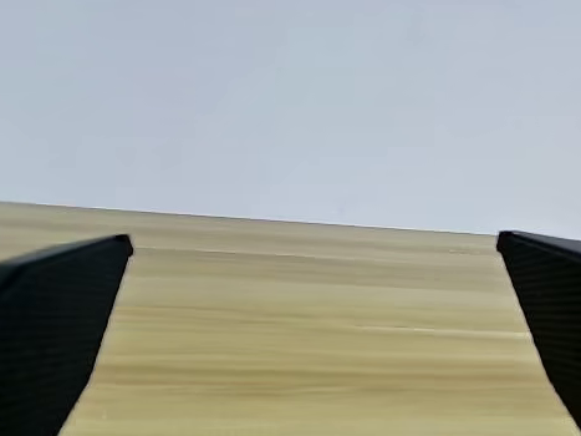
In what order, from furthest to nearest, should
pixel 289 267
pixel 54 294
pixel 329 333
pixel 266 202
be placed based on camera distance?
pixel 266 202 > pixel 289 267 > pixel 329 333 > pixel 54 294

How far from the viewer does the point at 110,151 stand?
63.9 centimetres

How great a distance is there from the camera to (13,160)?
619mm

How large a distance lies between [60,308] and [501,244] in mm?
101

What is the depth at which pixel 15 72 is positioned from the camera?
0.584 meters

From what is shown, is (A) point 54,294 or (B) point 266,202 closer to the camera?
(A) point 54,294

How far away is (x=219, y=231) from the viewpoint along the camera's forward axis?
648 mm

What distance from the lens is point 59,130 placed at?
0.617m

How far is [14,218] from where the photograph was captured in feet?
1.983

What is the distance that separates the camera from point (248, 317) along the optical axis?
391 millimetres

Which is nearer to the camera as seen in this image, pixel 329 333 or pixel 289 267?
pixel 329 333

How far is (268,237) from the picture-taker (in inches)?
25.48

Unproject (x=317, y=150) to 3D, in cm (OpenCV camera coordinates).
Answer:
(4.9, -12.2, 68.4)

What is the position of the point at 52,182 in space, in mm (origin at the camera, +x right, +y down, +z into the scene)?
(-408, -61, 641)

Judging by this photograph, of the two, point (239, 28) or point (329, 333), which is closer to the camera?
point (329, 333)

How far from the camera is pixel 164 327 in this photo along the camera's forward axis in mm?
361

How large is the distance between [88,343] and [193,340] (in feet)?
0.940

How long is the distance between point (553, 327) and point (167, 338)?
1.073 feet

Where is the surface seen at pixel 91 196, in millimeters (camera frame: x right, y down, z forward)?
(-351, -38, 658)

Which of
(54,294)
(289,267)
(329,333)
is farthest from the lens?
(289,267)

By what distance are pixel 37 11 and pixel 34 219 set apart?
1.043ft

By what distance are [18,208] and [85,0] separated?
362 millimetres

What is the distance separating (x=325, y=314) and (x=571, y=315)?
0.353 meters
